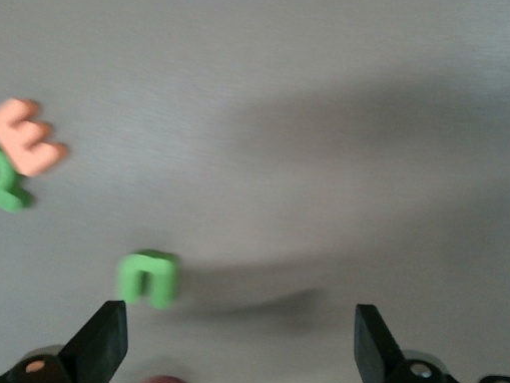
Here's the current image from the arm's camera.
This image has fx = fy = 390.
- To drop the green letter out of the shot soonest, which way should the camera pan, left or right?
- Right.
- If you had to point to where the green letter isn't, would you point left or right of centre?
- Right.
